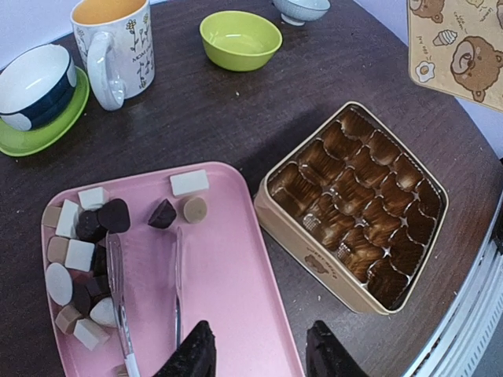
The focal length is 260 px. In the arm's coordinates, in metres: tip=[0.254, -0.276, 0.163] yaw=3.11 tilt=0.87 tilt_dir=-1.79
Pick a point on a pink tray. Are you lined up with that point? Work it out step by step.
Pink tray: at (229, 288)
Going straight down, the gripper lands at: (226, 318)
Error right in the image ≈ 0.003 m
Error up in the image ≈ 0.029 m
Image right, in the arm's axes = (cos(yaw), sin(yaw)) = (cos(3.11), sin(3.11)) = (-1.000, 0.032)
Image up, in the arm's axes = (-sin(yaw), cos(yaw)) = (-0.032, -1.000)
Move = error right * image right + error up * image up = 0.003 * (-1.000, 0.032) + 0.029 * (-0.032, -1.000) = (-0.004, -0.029) m
New position = tip + move = (0.254, -0.276) + (-0.004, -0.029) = (0.250, -0.305) m
Distance to move = sqrt((-0.004)^2 + (-0.029)^2) = 0.029 m
Lined up (within 0.02 m)? 0.029 >= 0.02, so no
